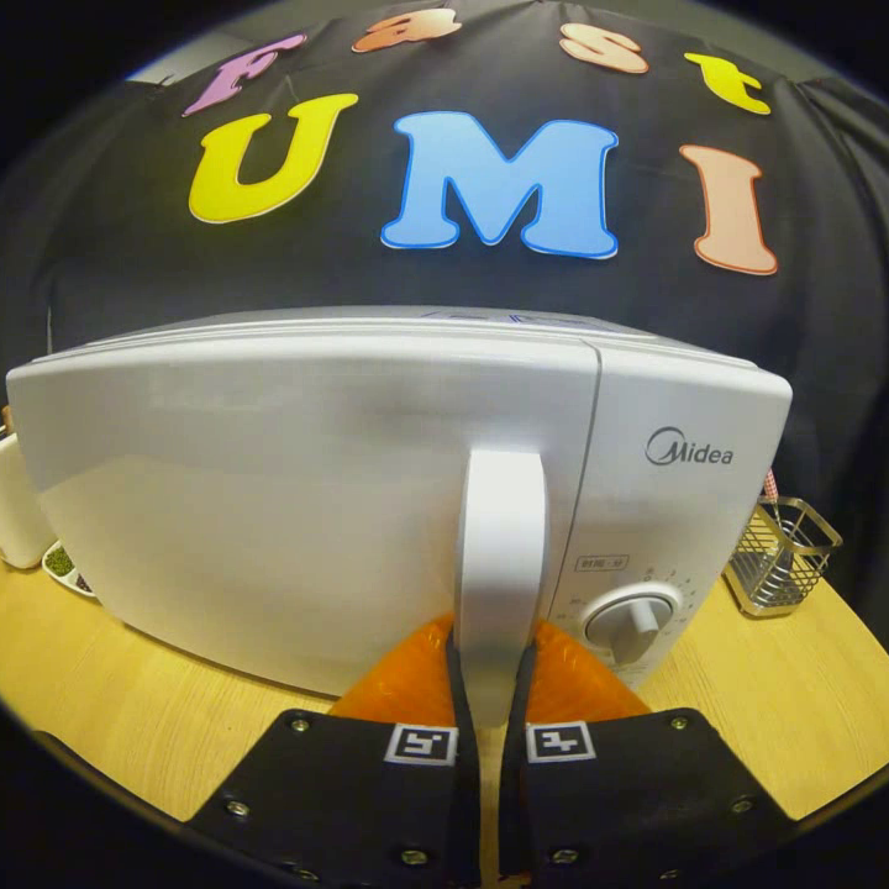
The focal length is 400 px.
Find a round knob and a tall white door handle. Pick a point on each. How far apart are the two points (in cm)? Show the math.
Round knob: at (630, 621), depth ~ 13.2 cm
Tall white door handle: at (501, 543), depth ~ 9.7 cm
Gap in the image plane ~ 6.6 cm
Depth gap = 13.2 - 9.7 = 3.5 cm
Straight-line distance = sqrt(gap in the image plane**2 + depth gap**2) = sqrt(6.6**2 + 3.5**2) = 7.5 cm
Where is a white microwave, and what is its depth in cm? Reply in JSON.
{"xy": [283, 495], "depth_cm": 11.8}
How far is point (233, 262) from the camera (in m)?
0.477
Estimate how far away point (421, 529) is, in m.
0.122
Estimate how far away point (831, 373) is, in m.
0.470
